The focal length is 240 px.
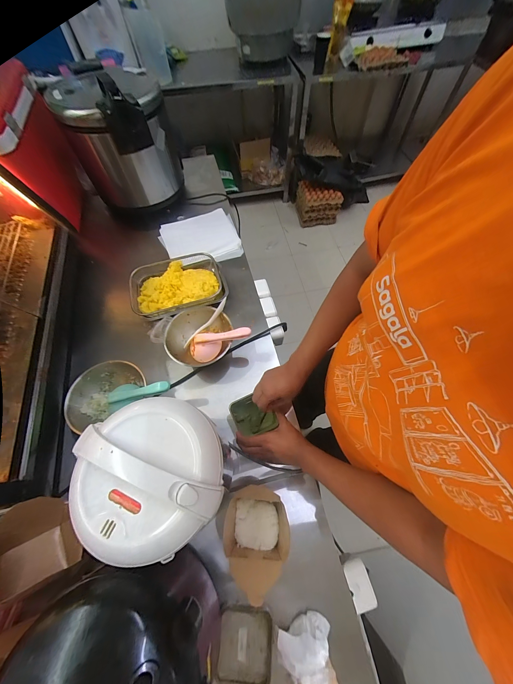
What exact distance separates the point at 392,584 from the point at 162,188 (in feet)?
5.024

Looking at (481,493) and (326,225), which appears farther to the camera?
(326,225)

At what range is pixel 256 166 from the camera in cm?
229.1

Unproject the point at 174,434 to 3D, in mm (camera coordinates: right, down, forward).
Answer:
(-144, 164, 427)

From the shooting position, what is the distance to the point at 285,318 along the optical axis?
5.332 ft

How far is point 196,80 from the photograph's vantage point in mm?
1911

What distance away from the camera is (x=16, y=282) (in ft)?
2.367

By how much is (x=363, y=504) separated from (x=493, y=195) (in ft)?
1.380

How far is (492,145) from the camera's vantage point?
18.1 centimetres

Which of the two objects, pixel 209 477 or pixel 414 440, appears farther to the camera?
pixel 209 477

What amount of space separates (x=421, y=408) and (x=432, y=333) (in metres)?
0.065

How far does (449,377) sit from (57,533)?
72.6cm

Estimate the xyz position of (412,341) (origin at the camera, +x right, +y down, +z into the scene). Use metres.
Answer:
(0.145, 0.000, 0.226)

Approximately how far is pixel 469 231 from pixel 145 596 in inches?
22.29

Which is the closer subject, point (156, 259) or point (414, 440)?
point (414, 440)

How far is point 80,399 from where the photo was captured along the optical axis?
646 mm

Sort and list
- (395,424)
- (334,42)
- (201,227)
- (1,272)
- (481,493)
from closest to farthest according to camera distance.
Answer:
(481,493)
(395,424)
(1,272)
(201,227)
(334,42)

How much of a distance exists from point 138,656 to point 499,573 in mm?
398

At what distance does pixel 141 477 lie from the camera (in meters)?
0.370

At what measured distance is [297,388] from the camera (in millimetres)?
529

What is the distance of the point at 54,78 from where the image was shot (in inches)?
54.75

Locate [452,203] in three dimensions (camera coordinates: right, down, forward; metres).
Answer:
(0.159, -0.112, 0.197)

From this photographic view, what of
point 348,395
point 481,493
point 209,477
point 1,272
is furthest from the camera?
point 1,272
